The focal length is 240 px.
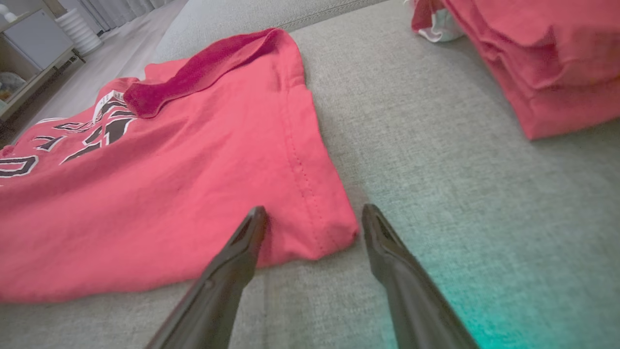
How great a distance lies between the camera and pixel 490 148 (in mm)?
101

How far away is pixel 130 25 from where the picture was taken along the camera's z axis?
8.441ft

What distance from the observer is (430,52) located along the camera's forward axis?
15.0 cm

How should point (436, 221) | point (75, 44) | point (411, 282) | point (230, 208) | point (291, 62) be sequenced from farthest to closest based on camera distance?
point (75, 44), point (291, 62), point (230, 208), point (436, 221), point (411, 282)

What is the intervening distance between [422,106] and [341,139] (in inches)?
1.81

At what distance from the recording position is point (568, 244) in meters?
0.076

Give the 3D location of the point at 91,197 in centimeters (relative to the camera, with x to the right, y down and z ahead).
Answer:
(-12.9, 0.2, 13.6)

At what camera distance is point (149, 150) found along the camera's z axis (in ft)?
0.510

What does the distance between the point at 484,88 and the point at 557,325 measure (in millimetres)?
110

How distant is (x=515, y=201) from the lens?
0.286 ft

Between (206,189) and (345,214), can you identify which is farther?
(206,189)

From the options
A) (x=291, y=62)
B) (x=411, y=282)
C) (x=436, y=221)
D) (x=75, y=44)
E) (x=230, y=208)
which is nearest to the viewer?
(x=411, y=282)

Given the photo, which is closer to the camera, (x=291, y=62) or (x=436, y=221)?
(x=436, y=221)

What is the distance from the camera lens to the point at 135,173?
0.465 feet

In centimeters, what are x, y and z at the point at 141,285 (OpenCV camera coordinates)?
(-7.6, 4.1, 10.5)

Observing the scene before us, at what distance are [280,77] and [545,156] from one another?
151 millimetres

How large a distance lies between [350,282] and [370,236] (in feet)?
0.061

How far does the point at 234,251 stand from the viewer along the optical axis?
0.080 m

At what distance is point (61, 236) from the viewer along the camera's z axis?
0.402ft

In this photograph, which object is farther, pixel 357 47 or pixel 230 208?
pixel 357 47

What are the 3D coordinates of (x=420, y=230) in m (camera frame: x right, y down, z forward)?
(0.042, 0.014, 0.090)

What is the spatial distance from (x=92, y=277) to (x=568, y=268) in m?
0.190
